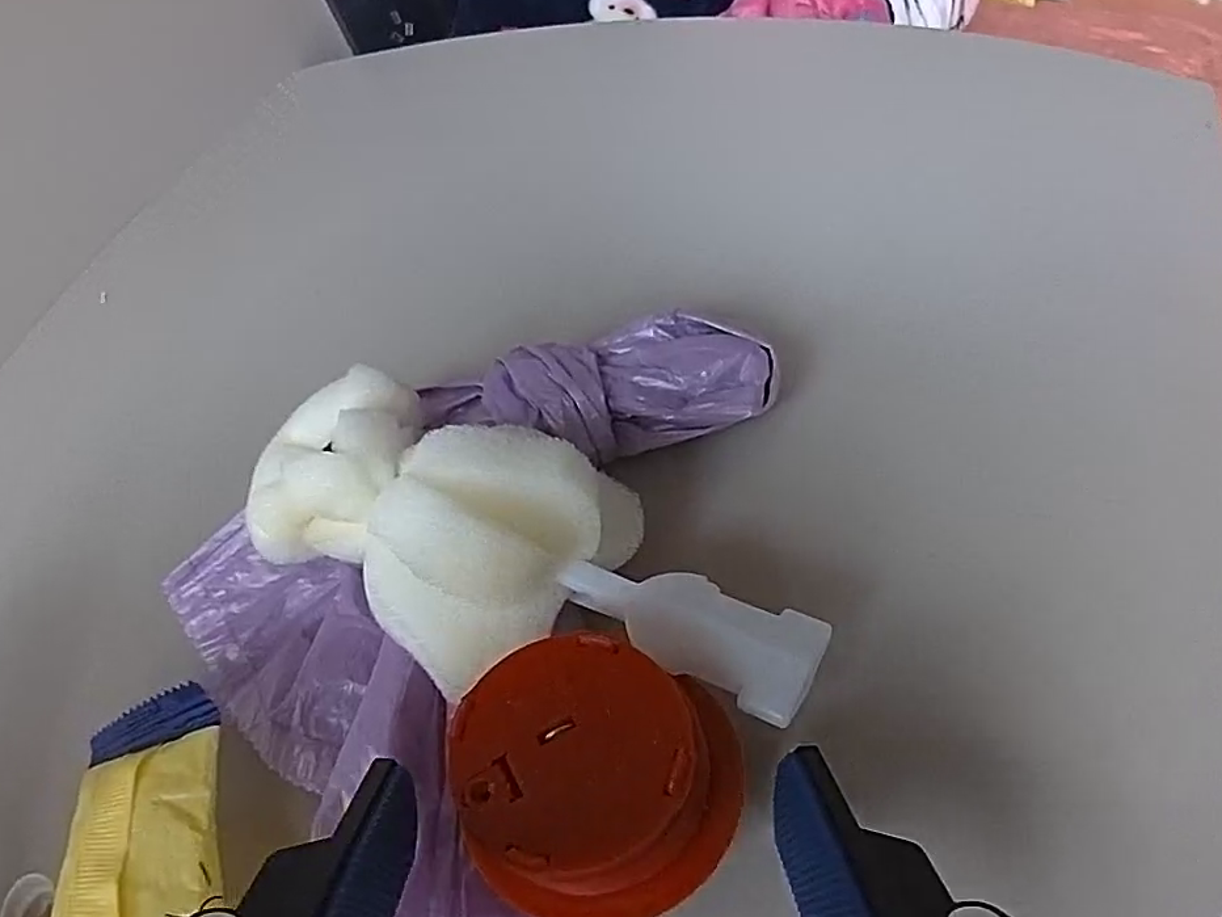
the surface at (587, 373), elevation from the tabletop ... 2 cm
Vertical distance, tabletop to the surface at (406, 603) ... 3 cm
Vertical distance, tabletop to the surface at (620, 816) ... 3 cm
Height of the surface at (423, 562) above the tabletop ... 3 cm
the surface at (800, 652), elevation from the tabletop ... 2 cm
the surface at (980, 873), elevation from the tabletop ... 0 cm
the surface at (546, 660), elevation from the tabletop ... 3 cm
